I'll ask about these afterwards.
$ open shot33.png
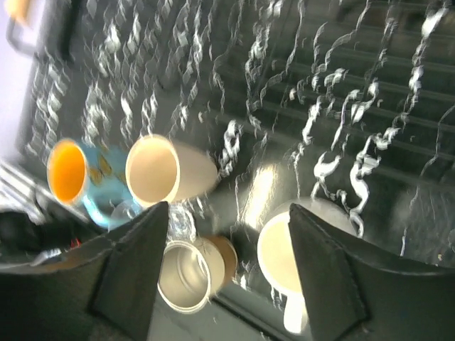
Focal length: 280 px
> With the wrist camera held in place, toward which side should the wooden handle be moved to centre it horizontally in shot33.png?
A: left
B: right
B: right
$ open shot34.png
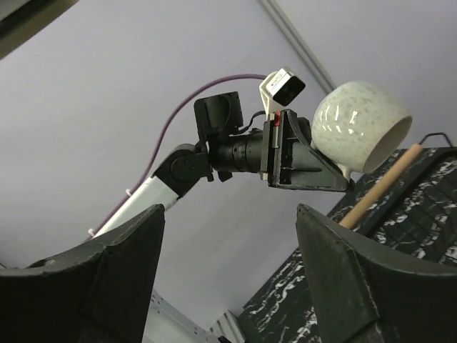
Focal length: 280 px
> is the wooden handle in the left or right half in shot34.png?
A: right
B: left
A: right
